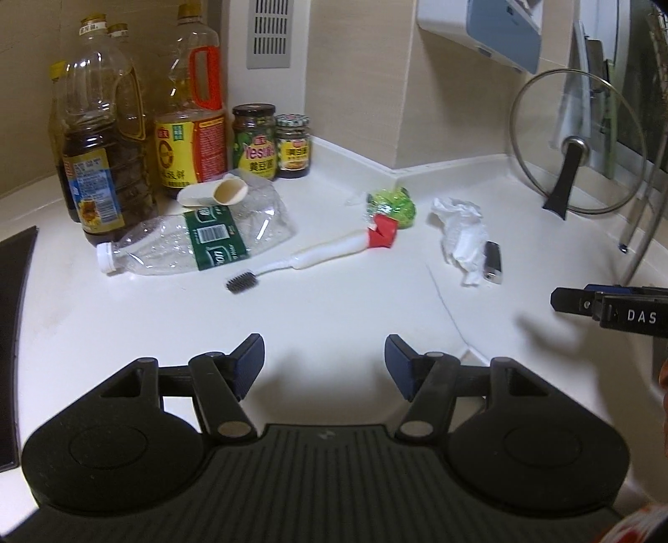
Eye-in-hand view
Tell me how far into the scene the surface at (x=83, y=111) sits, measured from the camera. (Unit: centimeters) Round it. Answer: 22 centimeters
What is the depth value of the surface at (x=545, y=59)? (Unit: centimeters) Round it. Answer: 46 centimeters
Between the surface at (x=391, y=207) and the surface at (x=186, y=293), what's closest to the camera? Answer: the surface at (x=186, y=293)
